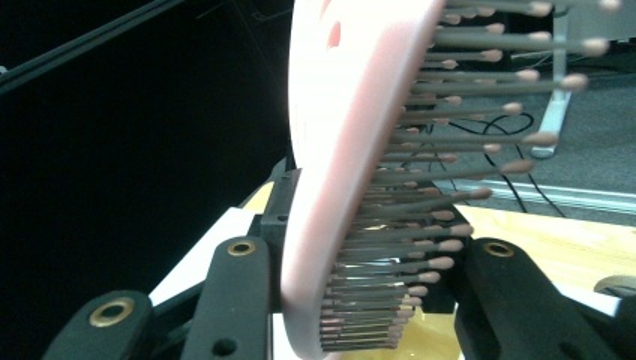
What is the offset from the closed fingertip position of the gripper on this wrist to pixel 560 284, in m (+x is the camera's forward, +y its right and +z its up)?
(0.189, 0.218, -0.091)

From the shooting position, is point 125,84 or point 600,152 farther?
point 600,152

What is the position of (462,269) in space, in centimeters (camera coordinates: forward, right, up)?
(7.3, 3.3, -2.0)

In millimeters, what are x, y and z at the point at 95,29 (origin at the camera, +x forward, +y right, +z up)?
(920, -632, 428)

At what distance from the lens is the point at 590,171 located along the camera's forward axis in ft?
3.60

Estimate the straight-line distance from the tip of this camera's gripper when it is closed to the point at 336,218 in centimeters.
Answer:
5.8

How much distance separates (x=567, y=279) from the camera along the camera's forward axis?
1.018ft

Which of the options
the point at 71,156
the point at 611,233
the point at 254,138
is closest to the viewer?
the point at 611,233

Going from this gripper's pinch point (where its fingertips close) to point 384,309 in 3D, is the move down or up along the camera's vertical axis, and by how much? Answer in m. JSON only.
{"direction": "down", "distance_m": 0.025}

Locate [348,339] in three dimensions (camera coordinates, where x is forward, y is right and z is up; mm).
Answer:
(84, 8, -41)

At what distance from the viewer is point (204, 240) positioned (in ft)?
1.86

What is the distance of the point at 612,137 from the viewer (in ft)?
3.84

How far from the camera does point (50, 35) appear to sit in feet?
2.82

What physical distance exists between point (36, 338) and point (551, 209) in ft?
5.09

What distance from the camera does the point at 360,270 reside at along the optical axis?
0.234 feet

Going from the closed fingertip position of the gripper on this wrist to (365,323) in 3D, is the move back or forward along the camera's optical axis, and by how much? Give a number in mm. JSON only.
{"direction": "back", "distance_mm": 32}

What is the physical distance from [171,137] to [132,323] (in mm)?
1138

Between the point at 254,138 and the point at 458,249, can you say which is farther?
the point at 254,138

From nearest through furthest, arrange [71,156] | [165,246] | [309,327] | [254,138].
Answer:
1. [309,327]
2. [71,156]
3. [165,246]
4. [254,138]

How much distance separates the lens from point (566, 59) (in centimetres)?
127.5

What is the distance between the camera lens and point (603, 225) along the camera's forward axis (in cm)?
33.5

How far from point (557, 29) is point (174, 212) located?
1.56 meters

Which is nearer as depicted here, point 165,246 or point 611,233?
point 611,233

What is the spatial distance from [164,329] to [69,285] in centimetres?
110.2

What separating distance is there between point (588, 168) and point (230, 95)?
1302 mm

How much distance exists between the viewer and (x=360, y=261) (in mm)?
70

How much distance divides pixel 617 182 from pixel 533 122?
0.43 m
